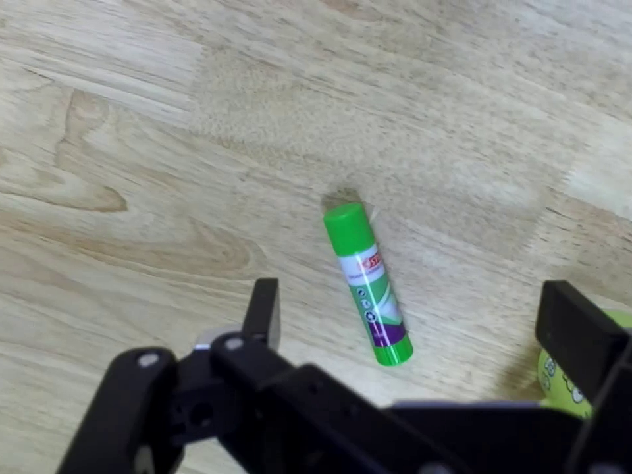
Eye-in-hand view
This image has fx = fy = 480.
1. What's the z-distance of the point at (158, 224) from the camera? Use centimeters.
31.2
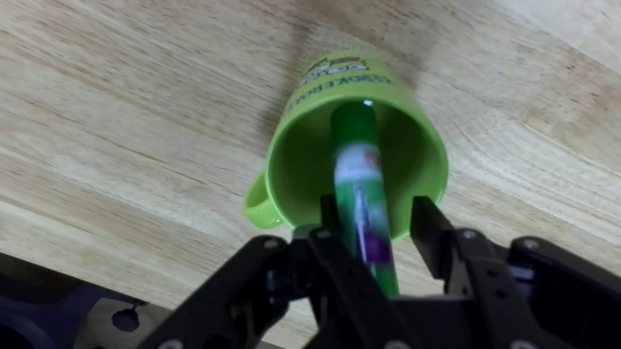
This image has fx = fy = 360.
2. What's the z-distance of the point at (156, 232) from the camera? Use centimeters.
32.2
